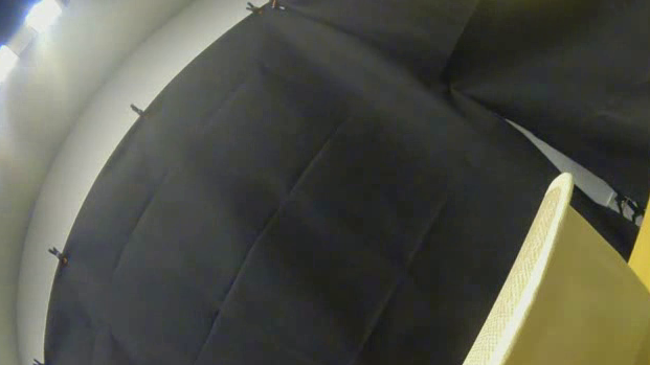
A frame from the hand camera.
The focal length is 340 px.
Query: Point column 320, row 119 to point column 160, row 228, how far in cm?
Result: around 56.2 cm
Query: Point column 515, row 38 to point column 311, row 261, how far in cm?
Result: around 79.0 cm
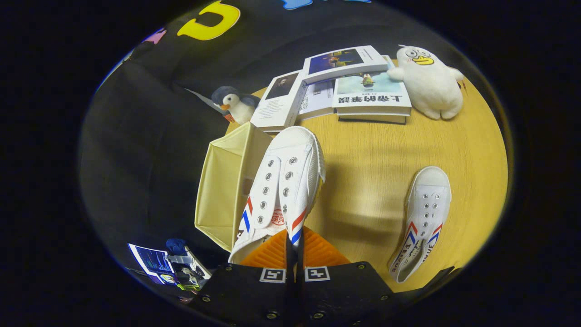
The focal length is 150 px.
Query: The penguin plush located at column 236, row 104 to the open cream storage box located at column 227, row 186, how far in cm?
Result: around 30.8 cm
Query: The white shoe located at column 286, row 181 to point column 185, row 178, how far in cm?
Result: around 104.7 cm
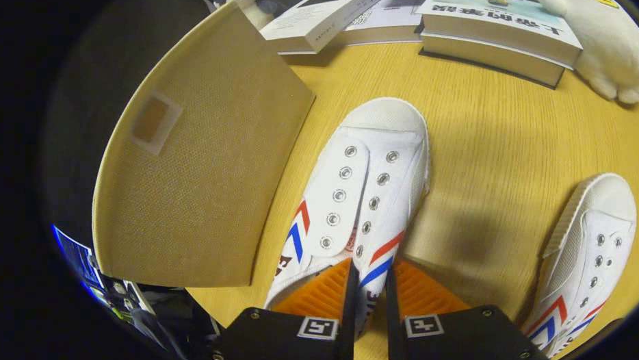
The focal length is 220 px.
Query: Point column 291, row 282 to the wooden table located at column 508, row 133, how far in cm?
Result: around 21.2 cm
Query: The tan fabric storage box located at column 200, row 168 to point column 500, row 162, how far in cm?
Result: around 22.6 cm
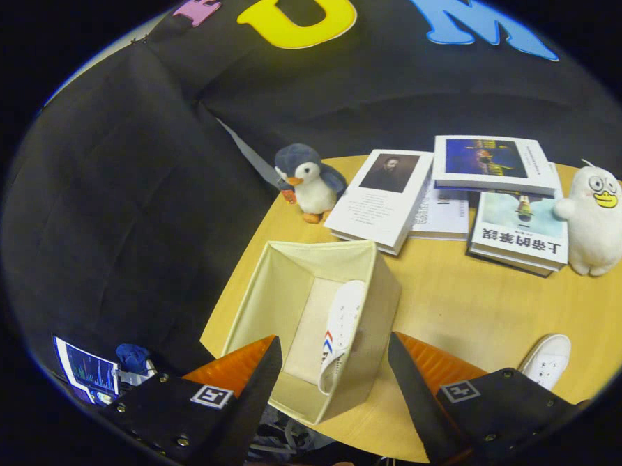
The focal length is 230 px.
Query: Point column 353, row 172 to the counter located at column 473, row 301, how far in cm?
Result: around 51.8 cm
Query: Point column 302, row 308 to point column 431, row 240, how far in cm?
Result: around 30.3 cm
